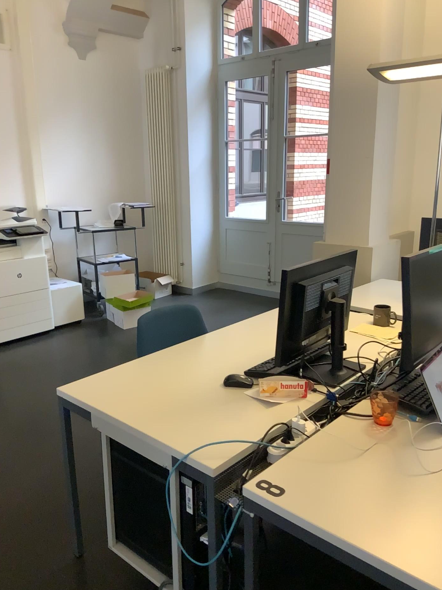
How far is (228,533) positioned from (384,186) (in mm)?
2799

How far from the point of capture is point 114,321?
195 inches

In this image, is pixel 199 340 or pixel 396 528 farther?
pixel 199 340

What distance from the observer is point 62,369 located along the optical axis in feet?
12.9

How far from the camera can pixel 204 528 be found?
1.54 metres

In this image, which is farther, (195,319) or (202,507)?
(195,319)

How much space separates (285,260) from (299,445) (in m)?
3.61

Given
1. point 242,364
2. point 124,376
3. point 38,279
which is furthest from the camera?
point 38,279

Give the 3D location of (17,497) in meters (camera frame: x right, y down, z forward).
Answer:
(-0.97, 0.96, 2.40)

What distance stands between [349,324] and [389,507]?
4.69 ft

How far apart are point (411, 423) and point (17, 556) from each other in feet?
5.37

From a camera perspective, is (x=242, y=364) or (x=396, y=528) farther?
(x=242, y=364)

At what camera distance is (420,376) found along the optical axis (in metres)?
1.53

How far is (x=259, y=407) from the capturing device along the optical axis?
172cm

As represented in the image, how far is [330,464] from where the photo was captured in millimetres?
1379

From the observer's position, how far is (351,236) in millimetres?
3647

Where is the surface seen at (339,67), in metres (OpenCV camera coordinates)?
(0.81, -1.55, 3.44)

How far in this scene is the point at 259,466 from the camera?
1.49 meters

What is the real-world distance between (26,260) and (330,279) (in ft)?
11.1

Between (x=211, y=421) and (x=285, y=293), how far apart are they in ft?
1.69

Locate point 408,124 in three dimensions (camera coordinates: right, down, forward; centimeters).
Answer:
(154, -139, 413)

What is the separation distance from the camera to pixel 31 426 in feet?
9.99

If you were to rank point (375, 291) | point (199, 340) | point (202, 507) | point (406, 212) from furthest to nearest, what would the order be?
point (406, 212), point (375, 291), point (199, 340), point (202, 507)
